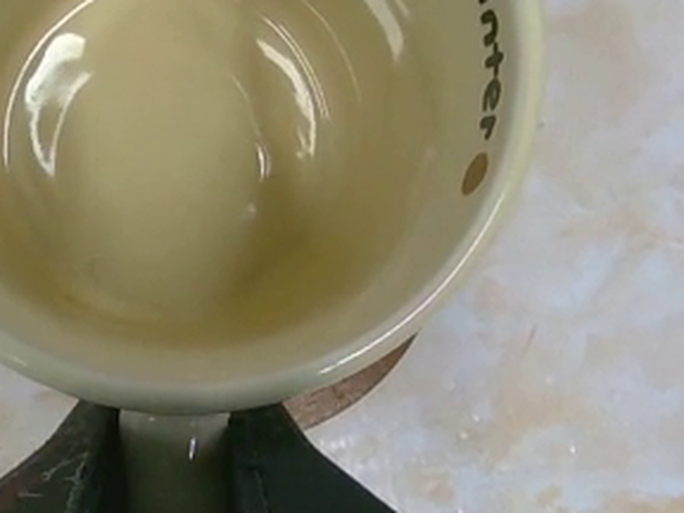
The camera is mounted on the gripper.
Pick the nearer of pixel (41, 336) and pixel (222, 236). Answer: Pixel (41, 336).
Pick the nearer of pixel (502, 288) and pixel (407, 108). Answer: Pixel (407, 108).
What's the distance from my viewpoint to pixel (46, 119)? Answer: Approx. 130 mm.
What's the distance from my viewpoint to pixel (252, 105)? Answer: Approx. 136 mm.
